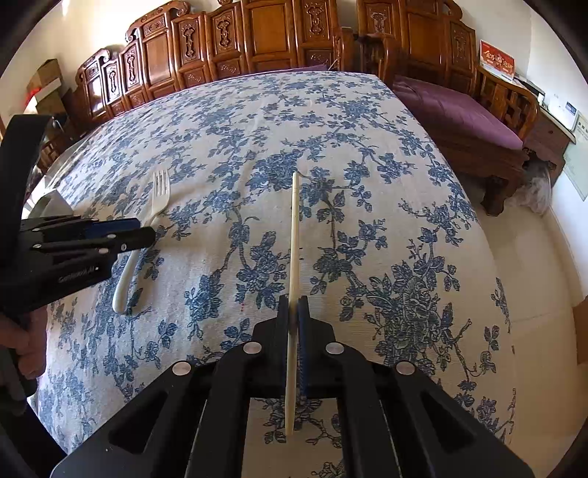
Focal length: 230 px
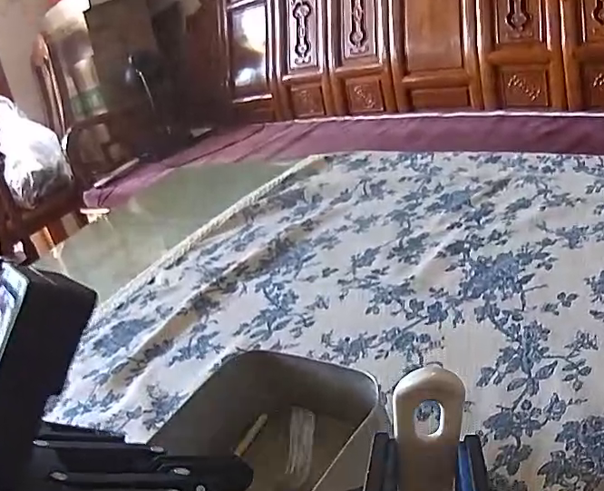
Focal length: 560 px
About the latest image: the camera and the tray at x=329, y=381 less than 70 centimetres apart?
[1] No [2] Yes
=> [2]
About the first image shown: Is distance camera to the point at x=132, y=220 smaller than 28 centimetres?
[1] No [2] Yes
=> [2]
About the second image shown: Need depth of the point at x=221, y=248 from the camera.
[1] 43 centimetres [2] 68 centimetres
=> [2]
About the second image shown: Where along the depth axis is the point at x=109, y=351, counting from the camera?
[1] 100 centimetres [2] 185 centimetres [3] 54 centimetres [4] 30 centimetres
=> [3]
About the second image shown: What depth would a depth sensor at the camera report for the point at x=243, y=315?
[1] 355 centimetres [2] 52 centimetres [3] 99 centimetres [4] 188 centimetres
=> [2]
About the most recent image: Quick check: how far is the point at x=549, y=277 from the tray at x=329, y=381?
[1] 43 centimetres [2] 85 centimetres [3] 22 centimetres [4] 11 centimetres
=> [3]
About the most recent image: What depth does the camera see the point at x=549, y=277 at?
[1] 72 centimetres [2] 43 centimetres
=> [2]
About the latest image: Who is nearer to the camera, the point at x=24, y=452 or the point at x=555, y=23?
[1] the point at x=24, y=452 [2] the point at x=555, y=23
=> [1]
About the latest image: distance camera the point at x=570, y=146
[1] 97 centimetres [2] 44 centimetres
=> [1]
